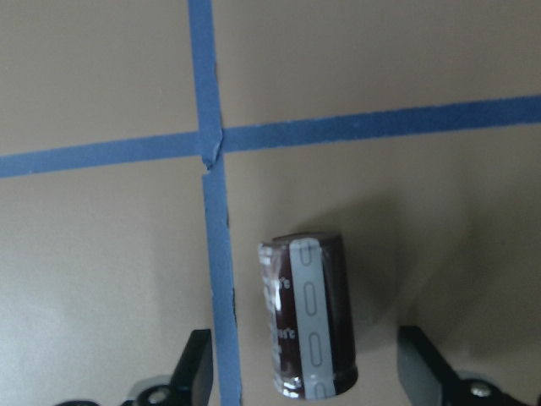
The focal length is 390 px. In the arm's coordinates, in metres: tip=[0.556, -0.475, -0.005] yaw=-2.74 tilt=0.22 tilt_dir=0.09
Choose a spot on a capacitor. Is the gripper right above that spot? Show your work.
Capacitor: at (305, 314)
Spot straight below the gripper: (303, 344)
Gap right in the picture ≈ 0.006 m
Gap up in the picture ≈ 0.024 m
Picture right, in the arm's axes = (cos(yaw), sin(yaw)) = (cos(-2.74), sin(-2.74)) = (-0.920, -0.391)
Picture up, in the arm's axes = (-sin(yaw), cos(yaw)) = (0.391, -0.920)
Move = gap right * picture right + gap up * picture up = 0.006 * (-0.920, -0.391) + 0.024 * (0.391, -0.920) = (0.004, -0.024) m
Target = tip + move = (0.556, -0.475) + (0.004, -0.024) = (0.560, -0.499) m
Length of the move = sqrt(0.004^2 + (-0.024)^2) = 0.024 m
Lined up (within 0.02 m)? 0.024 >= 0.02, so no
